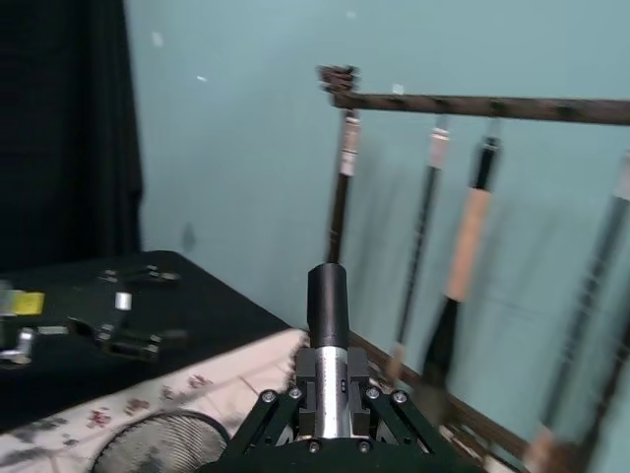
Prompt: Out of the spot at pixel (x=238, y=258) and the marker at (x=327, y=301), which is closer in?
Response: marker at (x=327, y=301)

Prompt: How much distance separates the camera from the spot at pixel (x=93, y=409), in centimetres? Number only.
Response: 40.6

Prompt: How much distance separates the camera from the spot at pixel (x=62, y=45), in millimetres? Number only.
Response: 806

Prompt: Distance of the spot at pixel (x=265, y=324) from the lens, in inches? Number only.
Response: 24.0

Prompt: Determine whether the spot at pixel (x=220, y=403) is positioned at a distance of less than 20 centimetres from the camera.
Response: no

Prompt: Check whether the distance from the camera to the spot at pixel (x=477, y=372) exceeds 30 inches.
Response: no

